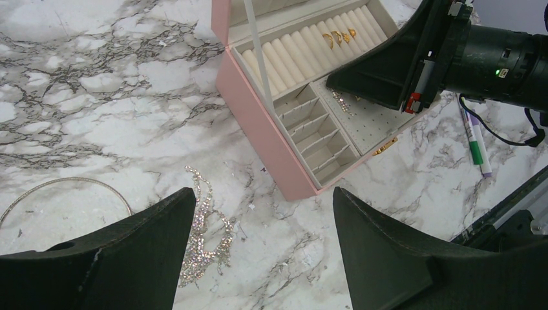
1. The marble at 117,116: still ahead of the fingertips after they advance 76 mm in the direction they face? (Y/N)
Y
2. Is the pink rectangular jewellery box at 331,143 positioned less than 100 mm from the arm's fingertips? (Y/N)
N
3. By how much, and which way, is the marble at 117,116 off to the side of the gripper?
left by 163 mm
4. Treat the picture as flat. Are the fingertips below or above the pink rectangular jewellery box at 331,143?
below
